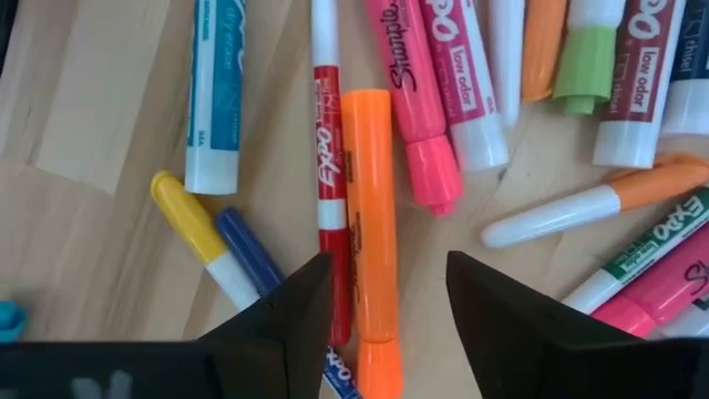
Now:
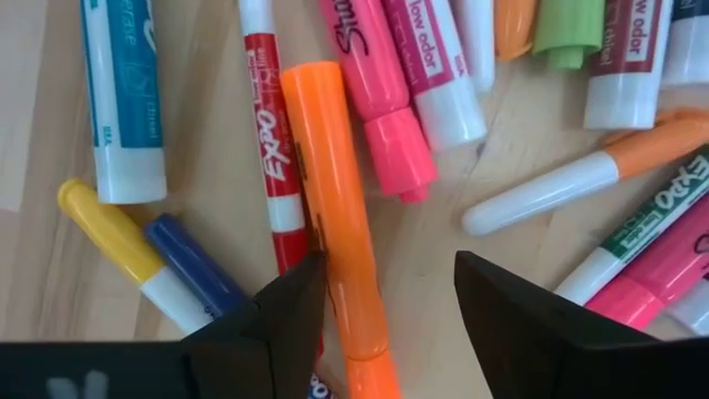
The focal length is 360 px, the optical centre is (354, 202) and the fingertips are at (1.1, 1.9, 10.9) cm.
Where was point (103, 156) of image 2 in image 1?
[194, 154]
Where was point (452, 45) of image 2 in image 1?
[485, 88]
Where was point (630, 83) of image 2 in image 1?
[634, 130]
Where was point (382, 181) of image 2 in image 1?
[417, 194]
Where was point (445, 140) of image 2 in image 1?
[473, 164]
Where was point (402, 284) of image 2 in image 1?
[423, 285]
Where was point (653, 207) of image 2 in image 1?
[650, 237]
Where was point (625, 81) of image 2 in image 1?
[629, 127]
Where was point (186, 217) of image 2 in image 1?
[248, 211]
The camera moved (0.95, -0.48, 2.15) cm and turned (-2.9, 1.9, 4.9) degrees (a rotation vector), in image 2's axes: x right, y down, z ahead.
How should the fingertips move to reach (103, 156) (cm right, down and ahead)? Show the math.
Match in image 1: (194, 154)
Lens distortion: small
With the camera's turn undone = (194, 154) rotated by (2.9, -1.9, -4.9) degrees = (174, 149)
Parallax in x = 174 - 103 = 71 px
Pixels from centre = 174 - 354 = -180 px
Depth = (focal length * move right - pixels from centre * move ahead) / parallax = (360 * 0.95 - (-180) * 2.15) / 71 = (342 - (-387)) / 71 = 729 / 71 = 10.3 cm
Right of the camera = (x - centre x) * depth / focal length = (103 - 354) * 10.3 / 360 = -7.2 cm
Down from the camera = (y - centre y) * depth / focal length = (156 - 202) * 10.3 / 360 = -1.3 cm
Offset = (right, down, depth) - fingertips = (-7.2, -1.3, 10.3) - (1.1, 1.9, 10.9) = (-8.3, -3.2, -0.6) cm
Between the fingers? no
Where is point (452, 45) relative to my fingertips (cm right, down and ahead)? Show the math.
Match in image 1: (485, 88)
Lens distortion: small
With the camera's turn undone = (485, 88) rotated by (2.9, -1.9, -4.9) degrees = (463, 59)
Parallax in y = 59 - 45 = 14 px
Pixels from centre = 59 - 202 = -143 px
Depth = (focal length * move down - pixels from centre * move ahead) / parallax = (360 * (-0.48) - (-143) * 2.15) / 14 = (-172.8 - (-307.45)) / 14 = 134.65 / 14 = 9.6 cm
Right of the camera = (x - centre x) * depth / focal length = (452 - 354) * 9.6 / 360 = 2.6 cm
Down from the camera = (y - centre y) * depth / focal length = (45 - 202) * 9.6 / 360 = -4.2 cm
Offset = (right, down, depth) - fingertips = (2.6, -4.2, 9.6) - (1.1, 1.9, 10.9) = (1.5, -6.1, -1.3) cm
Between the fingers? no
